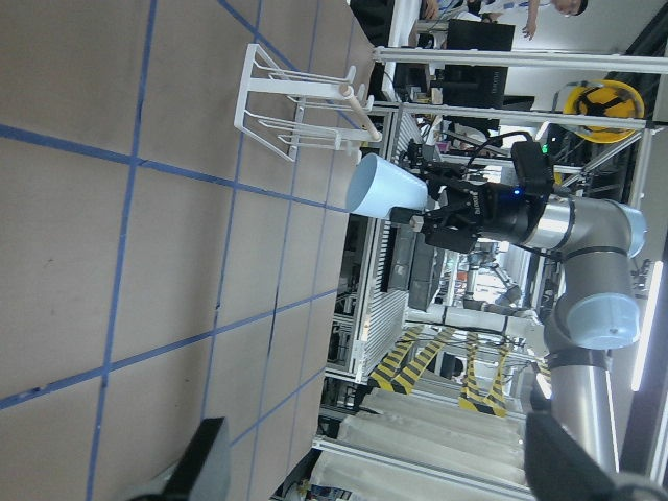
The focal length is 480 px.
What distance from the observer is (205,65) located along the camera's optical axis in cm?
65.4

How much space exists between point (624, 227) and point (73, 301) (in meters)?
0.644

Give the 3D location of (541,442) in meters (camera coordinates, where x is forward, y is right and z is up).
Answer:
(0.134, 0.056, -0.054)

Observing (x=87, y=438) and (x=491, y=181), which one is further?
(x=491, y=181)

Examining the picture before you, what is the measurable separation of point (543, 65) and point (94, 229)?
3.881ft

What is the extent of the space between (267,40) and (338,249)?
740 millimetres

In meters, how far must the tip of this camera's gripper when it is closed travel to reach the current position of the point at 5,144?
0.402

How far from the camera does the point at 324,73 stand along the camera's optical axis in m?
1.109

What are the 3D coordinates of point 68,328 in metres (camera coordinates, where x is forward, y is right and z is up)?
(0.496, -0.278, -0.081)

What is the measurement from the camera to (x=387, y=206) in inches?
23.65

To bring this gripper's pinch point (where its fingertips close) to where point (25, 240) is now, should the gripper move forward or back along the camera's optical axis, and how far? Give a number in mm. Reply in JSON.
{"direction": "forward", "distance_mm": 272}

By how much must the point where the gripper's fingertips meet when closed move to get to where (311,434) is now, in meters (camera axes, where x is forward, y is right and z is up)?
(1.310, -0.094, -0.505)

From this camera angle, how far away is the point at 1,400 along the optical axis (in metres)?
0.433

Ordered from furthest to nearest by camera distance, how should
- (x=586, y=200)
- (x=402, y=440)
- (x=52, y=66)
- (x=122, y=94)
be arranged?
(x=402, y=440), (x=586, y=200), (x=122, y=94), (x=52, y=66)

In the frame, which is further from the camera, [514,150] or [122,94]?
[514,150]

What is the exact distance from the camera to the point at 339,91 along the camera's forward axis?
71.4 centimetres

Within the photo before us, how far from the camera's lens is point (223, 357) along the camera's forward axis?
33.35 inches

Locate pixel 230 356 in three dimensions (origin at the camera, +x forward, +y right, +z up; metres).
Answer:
(0.870, -0.195, -0.193)

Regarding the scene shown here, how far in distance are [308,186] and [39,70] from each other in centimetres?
72.8

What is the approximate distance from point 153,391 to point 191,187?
28.5cm

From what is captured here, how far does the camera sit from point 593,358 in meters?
0.643

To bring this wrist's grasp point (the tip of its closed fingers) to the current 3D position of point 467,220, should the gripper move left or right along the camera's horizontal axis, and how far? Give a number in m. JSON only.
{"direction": "right", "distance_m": 0.142}

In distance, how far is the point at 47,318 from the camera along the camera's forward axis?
0.469 meters

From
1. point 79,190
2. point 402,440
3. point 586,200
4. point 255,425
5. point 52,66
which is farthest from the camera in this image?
point 402,440

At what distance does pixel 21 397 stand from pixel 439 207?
495 mm

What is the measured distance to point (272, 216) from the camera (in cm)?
95.4

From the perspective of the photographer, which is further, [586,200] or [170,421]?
[170,421]
